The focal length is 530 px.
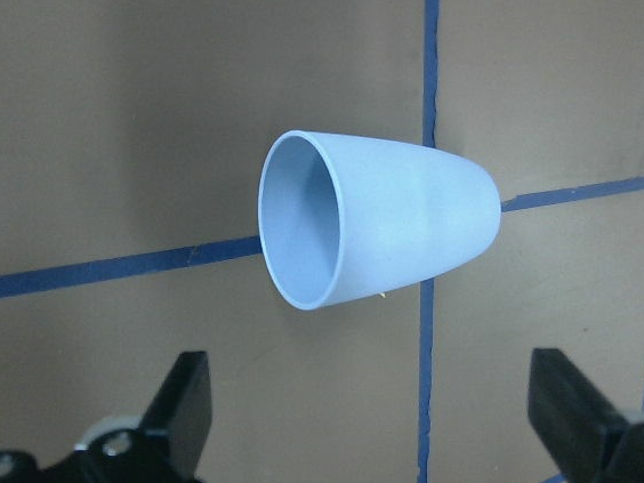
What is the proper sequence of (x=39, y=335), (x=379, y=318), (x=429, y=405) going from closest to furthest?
1. (x=39, y=335)
2. (x=379, y=318)
3. (x=429, y=405)

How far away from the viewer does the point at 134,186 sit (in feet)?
0.796

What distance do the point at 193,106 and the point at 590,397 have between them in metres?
0.200

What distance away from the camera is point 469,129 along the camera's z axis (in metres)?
0.317

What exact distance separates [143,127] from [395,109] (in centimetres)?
13.3

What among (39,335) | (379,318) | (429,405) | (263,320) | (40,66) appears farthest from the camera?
(429,405)

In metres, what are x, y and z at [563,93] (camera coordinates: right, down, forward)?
(0.157, -0.097, 0.343)

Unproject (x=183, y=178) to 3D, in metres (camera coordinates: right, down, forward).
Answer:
(-0.065, -0.030, 0.252)

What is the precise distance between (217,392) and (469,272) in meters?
0.172

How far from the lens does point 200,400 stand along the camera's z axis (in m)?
0.137

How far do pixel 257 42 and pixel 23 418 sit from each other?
8.03 inches

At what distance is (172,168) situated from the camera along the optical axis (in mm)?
248

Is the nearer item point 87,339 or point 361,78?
point 87,339

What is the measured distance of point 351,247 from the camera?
0.675ft

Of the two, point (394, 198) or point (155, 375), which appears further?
point (155, 375)

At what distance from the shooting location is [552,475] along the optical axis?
43.5 cm

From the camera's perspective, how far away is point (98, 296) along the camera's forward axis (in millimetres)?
247

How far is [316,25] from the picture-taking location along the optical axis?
262 mm

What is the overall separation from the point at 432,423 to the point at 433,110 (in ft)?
0.674

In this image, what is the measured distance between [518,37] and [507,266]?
0.145 metres

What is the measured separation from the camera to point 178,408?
0.386ft

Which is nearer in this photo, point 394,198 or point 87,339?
point 394,198

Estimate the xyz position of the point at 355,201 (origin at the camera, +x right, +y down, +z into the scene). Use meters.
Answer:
(0.013, -0.015, 0.205)
